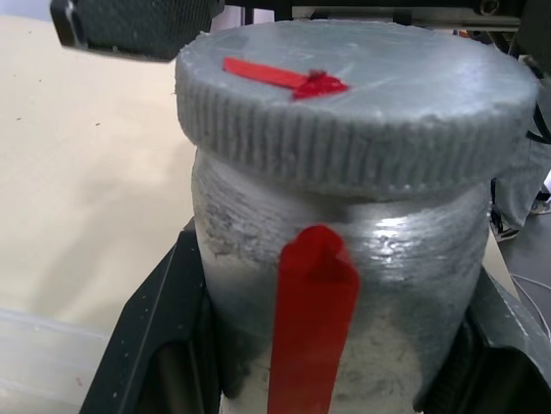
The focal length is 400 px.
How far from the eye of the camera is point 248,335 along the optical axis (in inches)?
2.40

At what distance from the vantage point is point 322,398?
61 mm

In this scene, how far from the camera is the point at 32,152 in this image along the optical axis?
398 mm

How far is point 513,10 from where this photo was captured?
0.091 metres

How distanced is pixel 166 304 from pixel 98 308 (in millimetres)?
216

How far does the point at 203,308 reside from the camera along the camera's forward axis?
2.50 inches

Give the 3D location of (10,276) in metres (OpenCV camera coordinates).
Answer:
(-0.178, 0.047, 0.272)

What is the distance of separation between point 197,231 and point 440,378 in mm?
46

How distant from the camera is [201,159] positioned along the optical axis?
0.059 metres

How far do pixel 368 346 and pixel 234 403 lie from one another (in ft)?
0.097

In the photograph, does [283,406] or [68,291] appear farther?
[68,291]

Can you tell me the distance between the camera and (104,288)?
0.869ft

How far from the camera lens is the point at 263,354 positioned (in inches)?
2.39

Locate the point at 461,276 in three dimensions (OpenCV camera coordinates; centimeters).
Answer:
(2.7, 1.0, 5.7)

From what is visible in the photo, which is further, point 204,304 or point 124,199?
point 124,199
